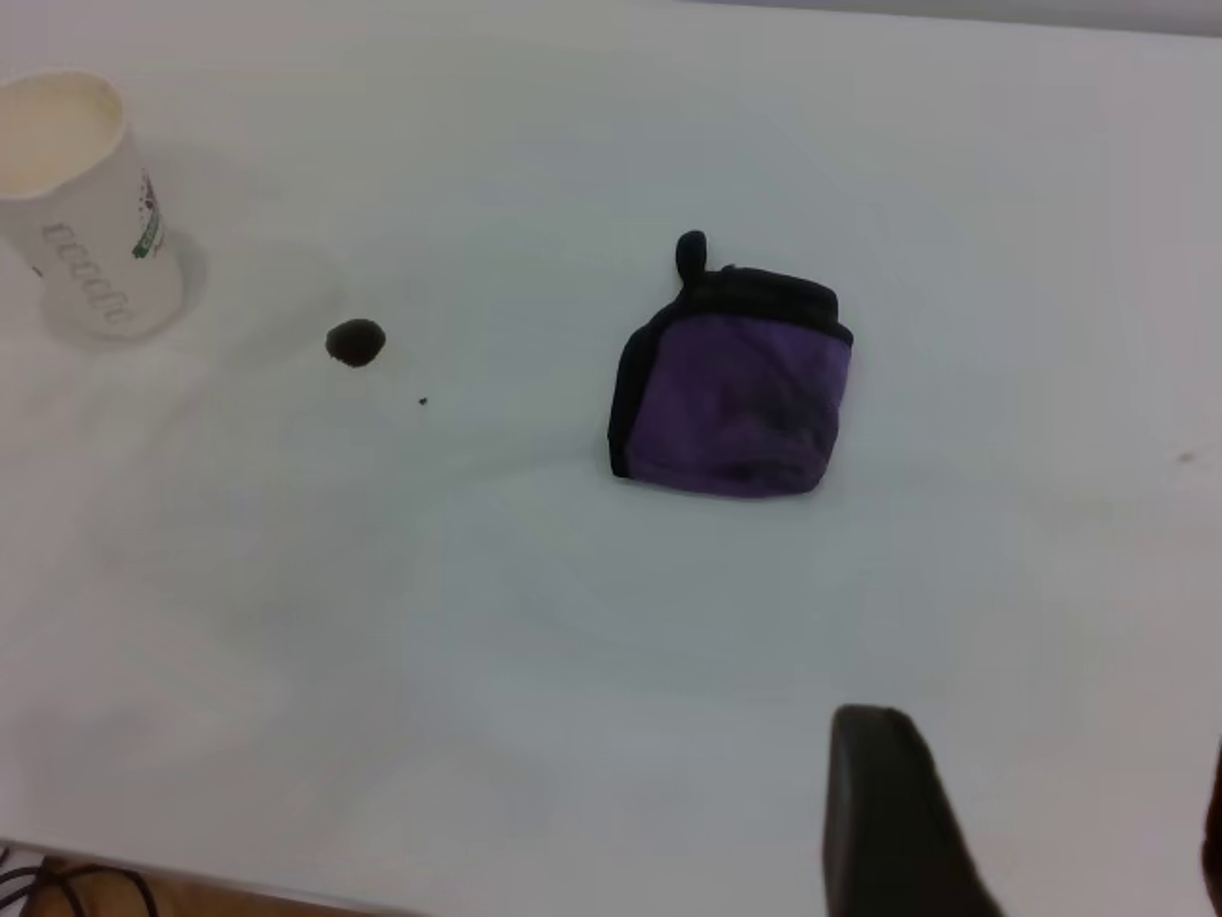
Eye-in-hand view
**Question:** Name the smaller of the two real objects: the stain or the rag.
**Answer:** stain

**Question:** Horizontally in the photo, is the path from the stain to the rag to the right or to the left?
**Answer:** right

